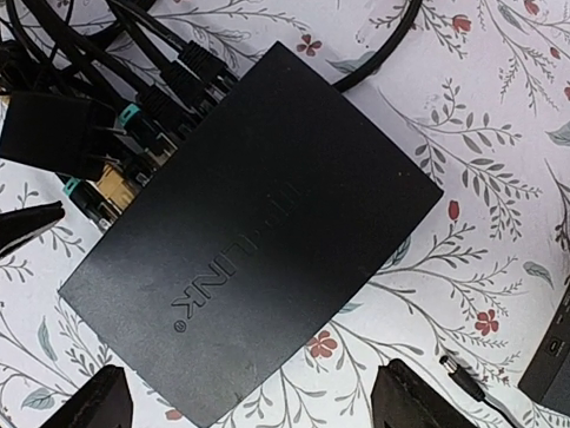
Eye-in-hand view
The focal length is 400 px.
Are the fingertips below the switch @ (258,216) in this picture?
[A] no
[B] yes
[B] yes

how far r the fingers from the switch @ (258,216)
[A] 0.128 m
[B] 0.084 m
[B] 0.084 m

